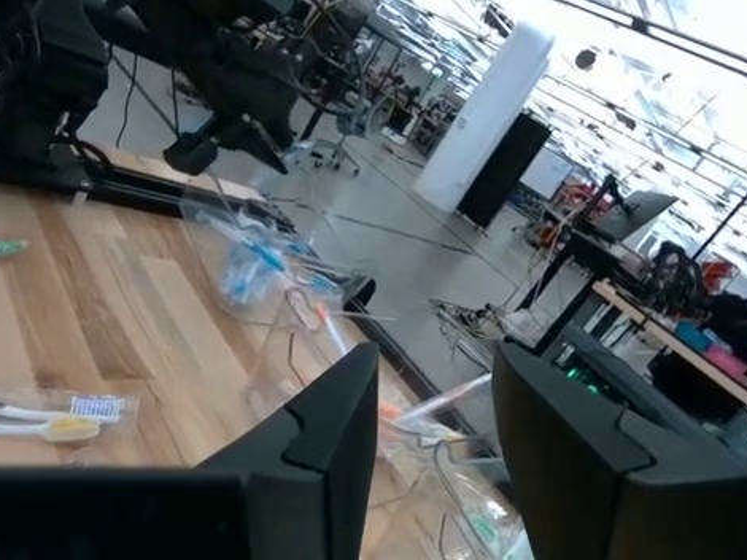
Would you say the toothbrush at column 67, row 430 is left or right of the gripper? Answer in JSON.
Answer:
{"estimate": "left"}
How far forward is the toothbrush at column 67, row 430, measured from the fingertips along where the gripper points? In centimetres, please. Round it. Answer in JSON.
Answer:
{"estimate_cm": 18}
